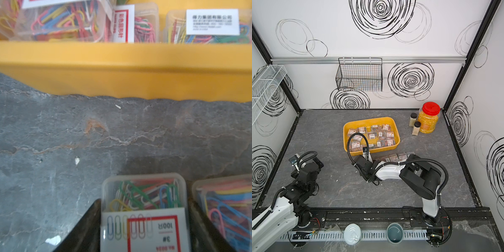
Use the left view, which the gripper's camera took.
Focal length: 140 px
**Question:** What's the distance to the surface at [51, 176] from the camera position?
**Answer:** 4.8 inches

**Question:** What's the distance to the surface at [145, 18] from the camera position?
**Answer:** 4.1 inches

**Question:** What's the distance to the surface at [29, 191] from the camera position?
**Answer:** 4.9 inches

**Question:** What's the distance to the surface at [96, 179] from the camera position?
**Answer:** 4.5 inches

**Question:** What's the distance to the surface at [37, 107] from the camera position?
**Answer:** 5.4 inches

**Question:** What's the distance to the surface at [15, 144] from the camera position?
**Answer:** 5.3 inches

